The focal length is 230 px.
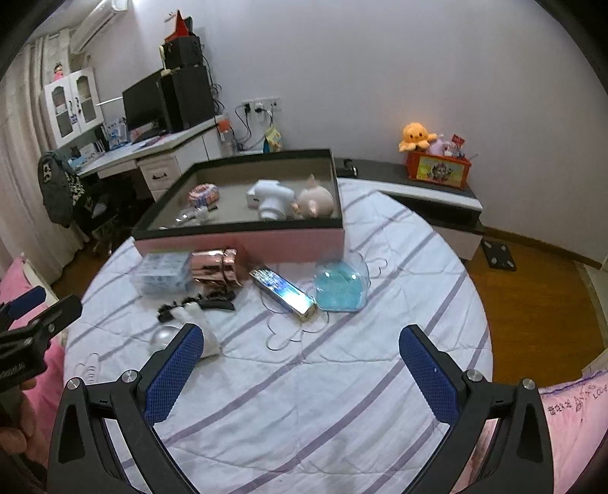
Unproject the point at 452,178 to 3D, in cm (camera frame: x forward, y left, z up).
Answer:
(96.4, -78.3, 42.2)

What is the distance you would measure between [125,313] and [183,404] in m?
0.152

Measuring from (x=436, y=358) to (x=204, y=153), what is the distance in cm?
138.7

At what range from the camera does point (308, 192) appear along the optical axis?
0.239 metres

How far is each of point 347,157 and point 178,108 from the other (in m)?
1.018

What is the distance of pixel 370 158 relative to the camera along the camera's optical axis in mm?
1241

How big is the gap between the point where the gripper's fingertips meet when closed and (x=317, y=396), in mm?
81

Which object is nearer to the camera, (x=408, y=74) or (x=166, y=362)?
(x=166, y=362)

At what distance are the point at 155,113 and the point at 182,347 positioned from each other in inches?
68.03

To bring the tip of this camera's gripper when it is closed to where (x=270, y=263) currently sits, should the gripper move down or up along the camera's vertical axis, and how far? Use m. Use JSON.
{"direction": "up", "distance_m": 0.033}

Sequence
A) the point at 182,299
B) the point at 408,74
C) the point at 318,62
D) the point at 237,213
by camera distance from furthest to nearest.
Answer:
the point at 318,62
the point at 408,74
the point at 237,213
the point at 182,299

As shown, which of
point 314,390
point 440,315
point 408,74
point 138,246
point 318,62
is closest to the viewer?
point 314,390

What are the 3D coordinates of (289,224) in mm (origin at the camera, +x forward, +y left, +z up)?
(239, 10, 37)

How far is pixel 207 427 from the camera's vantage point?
0.146 meters

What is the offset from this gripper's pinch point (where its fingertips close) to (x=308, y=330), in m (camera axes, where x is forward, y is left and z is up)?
(0.082, -0.007, -0.028)

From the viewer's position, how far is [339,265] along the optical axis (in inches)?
10.41

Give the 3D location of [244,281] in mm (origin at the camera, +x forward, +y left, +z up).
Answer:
(256, 61, -23)

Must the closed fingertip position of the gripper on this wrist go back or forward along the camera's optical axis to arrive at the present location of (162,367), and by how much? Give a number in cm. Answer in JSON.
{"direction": "back", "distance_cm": 6.0}

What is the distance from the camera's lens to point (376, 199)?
1.160 feet

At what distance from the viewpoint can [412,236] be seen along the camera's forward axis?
287 millimetres

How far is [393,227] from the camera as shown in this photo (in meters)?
0.301

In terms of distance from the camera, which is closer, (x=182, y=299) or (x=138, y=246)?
(x=182, y=299)

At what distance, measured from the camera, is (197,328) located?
102 mm

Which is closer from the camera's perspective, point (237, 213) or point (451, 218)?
point (237, 213)

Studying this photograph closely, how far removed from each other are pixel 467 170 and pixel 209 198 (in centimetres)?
118.7

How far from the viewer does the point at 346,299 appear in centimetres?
23.0

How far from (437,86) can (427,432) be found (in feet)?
4.601
